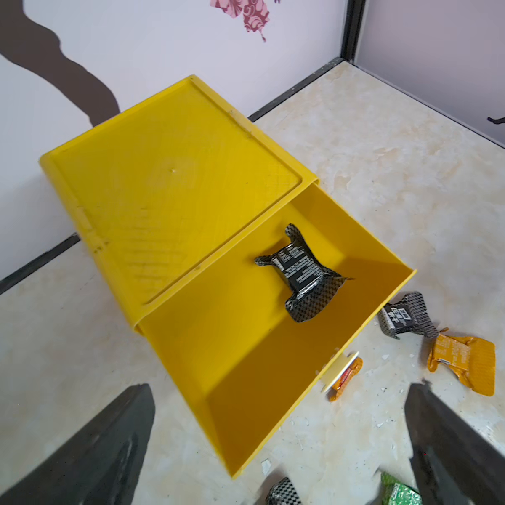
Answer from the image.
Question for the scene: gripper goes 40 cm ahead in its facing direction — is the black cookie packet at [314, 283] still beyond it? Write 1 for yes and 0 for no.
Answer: 0
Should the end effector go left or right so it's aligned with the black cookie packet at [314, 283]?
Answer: From what I can see, right.
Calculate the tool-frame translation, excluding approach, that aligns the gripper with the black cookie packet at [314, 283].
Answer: The gripper should go 4.0 cm to the right and 6.2 cm down.
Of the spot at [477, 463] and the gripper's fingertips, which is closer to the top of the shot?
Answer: The gripper's fingertips are nearer the top of the shot than the spot at [477, 463].
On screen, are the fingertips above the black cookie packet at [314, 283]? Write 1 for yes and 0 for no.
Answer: 0.
